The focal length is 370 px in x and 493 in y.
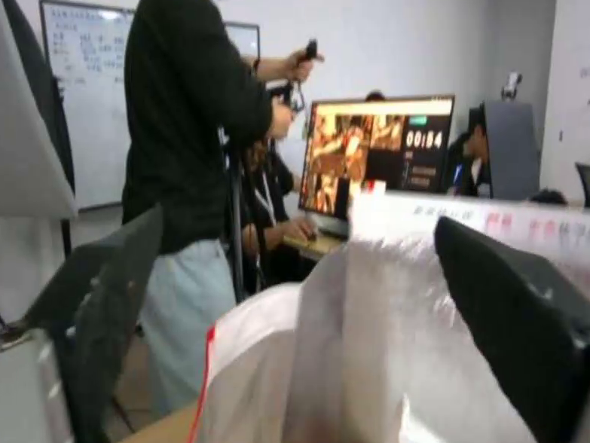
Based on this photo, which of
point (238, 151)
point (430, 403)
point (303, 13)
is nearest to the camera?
point (430, 403)

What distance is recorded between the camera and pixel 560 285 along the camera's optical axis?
0.308 feet

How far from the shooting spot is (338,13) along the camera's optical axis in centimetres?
358.3

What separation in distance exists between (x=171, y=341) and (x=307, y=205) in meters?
0.916

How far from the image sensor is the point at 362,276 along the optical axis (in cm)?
38.7

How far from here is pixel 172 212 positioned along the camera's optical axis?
97.7cm

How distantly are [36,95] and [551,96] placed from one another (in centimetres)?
586.0

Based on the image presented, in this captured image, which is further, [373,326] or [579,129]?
[579,129]

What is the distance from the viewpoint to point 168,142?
96.0 centimetres

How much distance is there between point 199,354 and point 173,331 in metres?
0.088

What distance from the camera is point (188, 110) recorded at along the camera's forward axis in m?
0.974

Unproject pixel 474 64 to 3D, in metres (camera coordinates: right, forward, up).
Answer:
(2.418, 5.184, 1.597)

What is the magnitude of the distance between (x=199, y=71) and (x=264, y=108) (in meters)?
0.201

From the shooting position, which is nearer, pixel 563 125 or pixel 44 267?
pixel 44 267

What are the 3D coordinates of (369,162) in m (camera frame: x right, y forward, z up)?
(0.296, 1.517, 0.178)

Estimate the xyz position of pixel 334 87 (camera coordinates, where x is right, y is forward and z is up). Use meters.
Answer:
(0.370, 3.645, 0.978)

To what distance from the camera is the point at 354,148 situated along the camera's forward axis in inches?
62.93

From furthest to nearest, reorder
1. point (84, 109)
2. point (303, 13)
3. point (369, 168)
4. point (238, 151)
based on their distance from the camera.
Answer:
1. point (303, 13)
2. point (84, 109)
3. point (369, 168)
4. point (238, 151)

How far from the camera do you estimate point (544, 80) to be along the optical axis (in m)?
5.180

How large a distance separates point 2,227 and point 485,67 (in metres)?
5.759

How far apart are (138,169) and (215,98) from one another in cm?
26.2

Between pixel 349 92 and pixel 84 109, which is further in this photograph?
pixel 349 92

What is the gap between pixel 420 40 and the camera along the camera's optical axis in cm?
441.2
